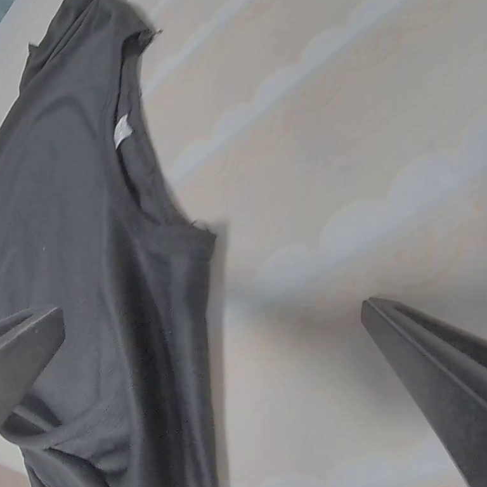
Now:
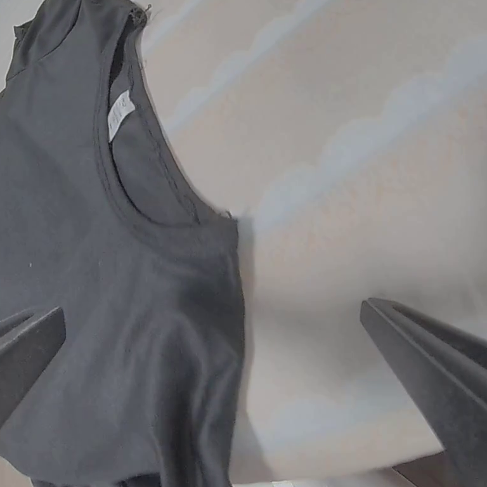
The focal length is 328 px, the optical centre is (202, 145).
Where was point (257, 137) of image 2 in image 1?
[255, 205]
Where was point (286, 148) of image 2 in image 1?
[283, 222]
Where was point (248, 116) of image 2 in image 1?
[246, 180]
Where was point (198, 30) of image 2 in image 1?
[200, 74]
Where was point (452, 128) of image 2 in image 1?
[459, 218]
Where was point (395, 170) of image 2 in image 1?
[394, 260]
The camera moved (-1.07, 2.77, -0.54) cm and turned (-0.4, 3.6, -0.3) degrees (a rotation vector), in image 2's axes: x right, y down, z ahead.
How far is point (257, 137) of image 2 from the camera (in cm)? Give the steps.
Same point in image 1: (255, 205)
Lens distortion: small
Without the rotation = (255, 205) rotated by (0.4, -3.6, 0.3) degrees = (234, 202)
Parallax in y = 202 - 137 = 65 px
Pixels from centre = 202 - 145 = 57 px
Depth = (focal length * move down - pixels from centre * move ahead) / parallax = (328 * 2.77 - 57 * (-0.54)) / 65 = (908.56 - (-30.78)) / 65 = 939.34 / 65 = 14.5 cm
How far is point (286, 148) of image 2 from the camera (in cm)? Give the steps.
Same point in image 1: (283, 222)
Lens distortion: small
Without the rotation = (283, 222) rotated by (0.4, -3.6, 0.3) degrees = (261, 219)
Parallax in y = 219 - 148 = 71 px
Pixels from centre = 219 - 145 = 74 px
Depth = (focal length * move down - pixels from centre * move ahead) / parallax = (328 * 2.77 - 74 * (-0.54)) / 71 = (908.56 - (-39.96)) / 71 = 948.52 / 71 = 13.4 cm
